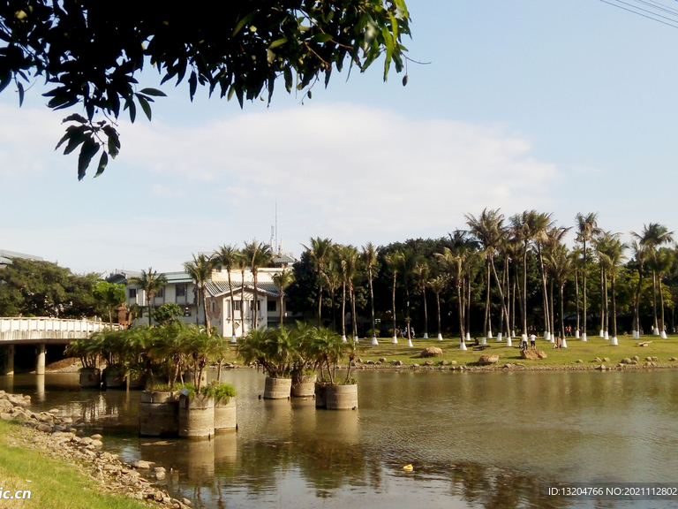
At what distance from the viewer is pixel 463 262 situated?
66.9 meters

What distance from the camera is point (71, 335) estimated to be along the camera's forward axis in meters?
49.8

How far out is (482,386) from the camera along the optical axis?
4148cm

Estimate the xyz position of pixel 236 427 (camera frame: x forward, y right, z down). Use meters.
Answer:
(24.40, -3.69, 6.18)

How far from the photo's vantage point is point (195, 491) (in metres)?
16.8

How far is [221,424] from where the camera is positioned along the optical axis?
23.9 meters

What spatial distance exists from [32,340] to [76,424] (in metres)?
20.7

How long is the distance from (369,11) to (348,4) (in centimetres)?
46

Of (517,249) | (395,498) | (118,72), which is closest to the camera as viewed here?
(118,72)

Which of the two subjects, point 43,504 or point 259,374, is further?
point 259,374

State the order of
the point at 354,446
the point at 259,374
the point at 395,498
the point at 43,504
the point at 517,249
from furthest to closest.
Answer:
1. the point at 517,249
2. the point at 259,374
3. the point at 354,446
4. the point at 395,498
5. the point at 43,504

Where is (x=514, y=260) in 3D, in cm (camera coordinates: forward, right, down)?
(6723, 1681, 55)

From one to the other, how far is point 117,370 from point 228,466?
25859 millimetres

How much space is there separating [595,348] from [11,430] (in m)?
52.7

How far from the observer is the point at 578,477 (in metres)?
18.3

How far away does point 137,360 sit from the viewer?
34.6 meters

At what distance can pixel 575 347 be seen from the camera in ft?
207

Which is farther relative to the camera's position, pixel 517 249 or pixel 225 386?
pixel 517 249

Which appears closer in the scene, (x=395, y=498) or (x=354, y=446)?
(x=395, y=498)

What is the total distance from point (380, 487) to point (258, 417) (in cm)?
1199

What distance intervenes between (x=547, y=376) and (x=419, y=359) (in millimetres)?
12812

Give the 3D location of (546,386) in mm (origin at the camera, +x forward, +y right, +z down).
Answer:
(41430, 12203, 7804)

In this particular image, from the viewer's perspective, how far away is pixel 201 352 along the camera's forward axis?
2570 cm
